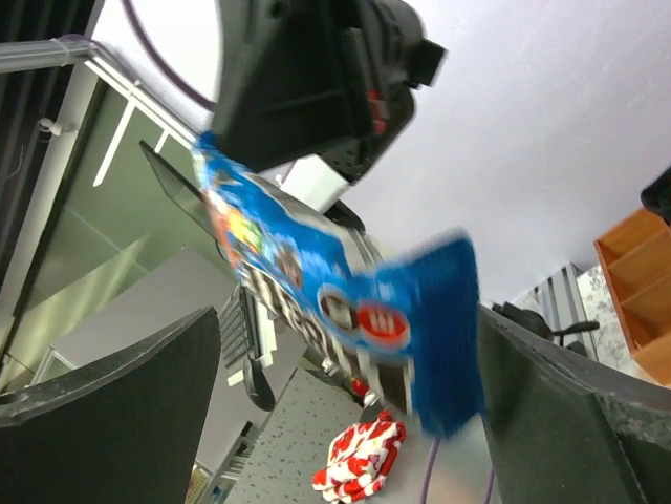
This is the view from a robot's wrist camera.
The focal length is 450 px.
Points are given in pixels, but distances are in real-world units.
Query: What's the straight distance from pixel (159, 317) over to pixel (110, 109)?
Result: Approximately 4.4 feet.
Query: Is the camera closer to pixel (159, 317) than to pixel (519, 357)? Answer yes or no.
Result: No.
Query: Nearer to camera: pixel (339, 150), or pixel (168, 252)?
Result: Pixel (339, 150).
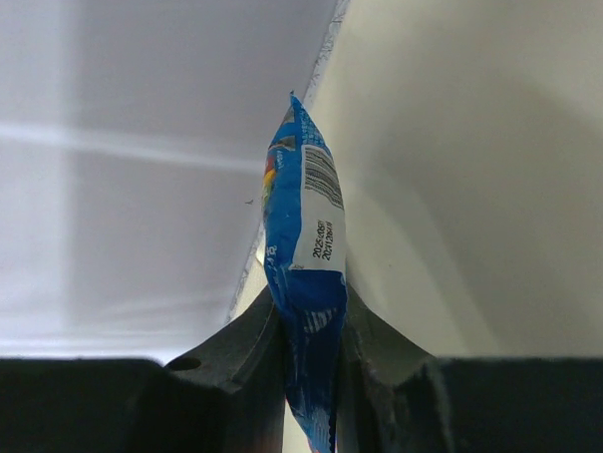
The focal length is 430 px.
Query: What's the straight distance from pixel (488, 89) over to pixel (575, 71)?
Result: Approximately 0.1 feet.
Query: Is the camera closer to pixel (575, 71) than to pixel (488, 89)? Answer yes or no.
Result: Yes.
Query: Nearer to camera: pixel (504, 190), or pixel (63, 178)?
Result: Pixel (504, 190).
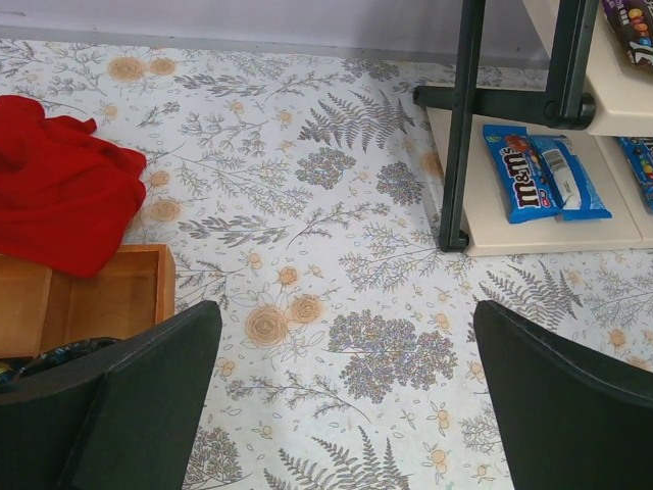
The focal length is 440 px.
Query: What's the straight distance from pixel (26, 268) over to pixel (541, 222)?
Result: Approximately 1.7 feet.
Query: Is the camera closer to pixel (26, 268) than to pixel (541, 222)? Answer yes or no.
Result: Yes.
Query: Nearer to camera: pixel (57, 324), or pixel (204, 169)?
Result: Pixel (57, 324).
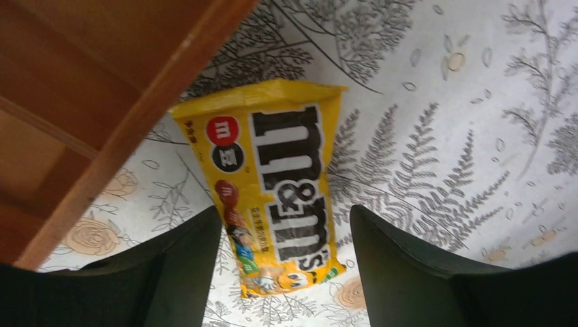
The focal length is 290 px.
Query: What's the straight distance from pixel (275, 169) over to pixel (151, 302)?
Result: Approximately 0.2 feet.
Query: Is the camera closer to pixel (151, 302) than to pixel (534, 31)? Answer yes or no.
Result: Yes.
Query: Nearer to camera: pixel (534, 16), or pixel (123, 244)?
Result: Pixel (534, 16).
